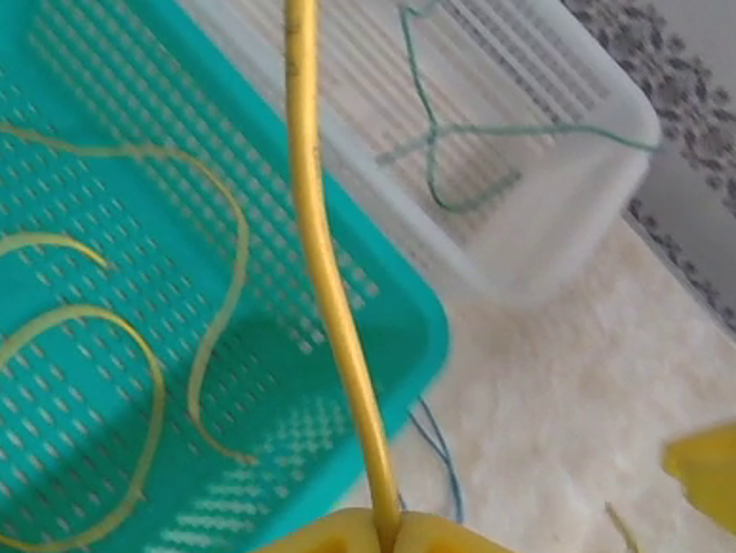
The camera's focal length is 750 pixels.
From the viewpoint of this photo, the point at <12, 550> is 34.5 cm away.
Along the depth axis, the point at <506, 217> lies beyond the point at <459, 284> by 15.0 cm.
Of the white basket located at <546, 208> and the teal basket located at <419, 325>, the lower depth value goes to the teal basket.
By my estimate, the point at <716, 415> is 61.2 cm from the camera.
